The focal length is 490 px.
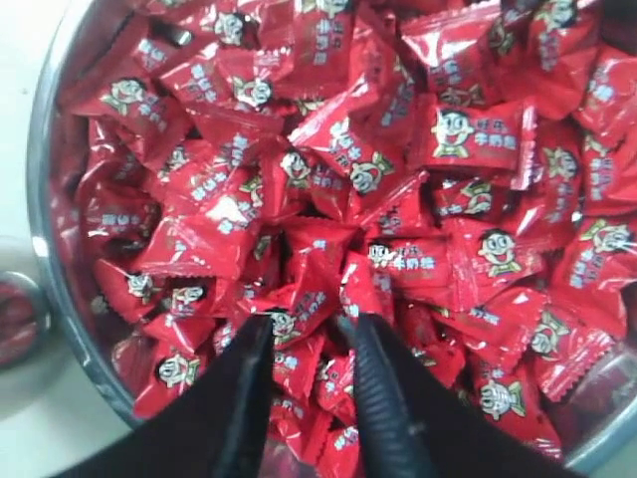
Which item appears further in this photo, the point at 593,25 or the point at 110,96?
the point at 110,96

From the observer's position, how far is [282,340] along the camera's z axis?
181 mm

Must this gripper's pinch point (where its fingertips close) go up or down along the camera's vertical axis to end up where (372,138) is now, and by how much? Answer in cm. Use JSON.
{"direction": "up", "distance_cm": 5.6}

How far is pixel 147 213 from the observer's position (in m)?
0.202

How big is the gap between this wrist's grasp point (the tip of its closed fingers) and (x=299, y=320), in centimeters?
5.9

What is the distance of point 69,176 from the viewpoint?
193 millimetres

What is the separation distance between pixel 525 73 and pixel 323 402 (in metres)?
0.139

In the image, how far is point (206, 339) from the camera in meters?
0.195

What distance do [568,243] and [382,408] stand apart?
0.392 feet

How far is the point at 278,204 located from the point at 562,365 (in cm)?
11.0

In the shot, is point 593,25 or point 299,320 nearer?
point 593,25

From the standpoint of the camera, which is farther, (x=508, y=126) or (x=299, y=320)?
(x=299, y=320)

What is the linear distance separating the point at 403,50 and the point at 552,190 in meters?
0.067

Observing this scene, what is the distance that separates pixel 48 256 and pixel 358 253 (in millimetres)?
117

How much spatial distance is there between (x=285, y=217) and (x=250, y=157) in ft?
0.083

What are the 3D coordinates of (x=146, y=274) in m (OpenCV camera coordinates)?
(-0.067, 0.022, 0.195)

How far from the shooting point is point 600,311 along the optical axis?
0.163m

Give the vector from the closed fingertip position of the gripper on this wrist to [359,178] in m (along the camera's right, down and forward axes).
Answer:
(0.015, -0.045, 0.040)

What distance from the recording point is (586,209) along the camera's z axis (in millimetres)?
172

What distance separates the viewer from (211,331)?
0.640 ft

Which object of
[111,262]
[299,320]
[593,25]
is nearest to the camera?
[593,25]

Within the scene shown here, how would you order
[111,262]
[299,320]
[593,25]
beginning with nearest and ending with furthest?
[593,25], [299,320], [111,262]

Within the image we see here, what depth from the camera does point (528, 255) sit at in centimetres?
16.9

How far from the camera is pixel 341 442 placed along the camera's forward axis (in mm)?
179

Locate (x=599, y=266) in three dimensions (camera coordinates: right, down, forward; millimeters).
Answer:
(92, 16, 161)

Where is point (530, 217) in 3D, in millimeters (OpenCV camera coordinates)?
(71, 0, 165)

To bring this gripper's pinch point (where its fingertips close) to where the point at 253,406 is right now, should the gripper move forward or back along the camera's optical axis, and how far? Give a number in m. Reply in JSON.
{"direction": "back", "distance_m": 0.034}
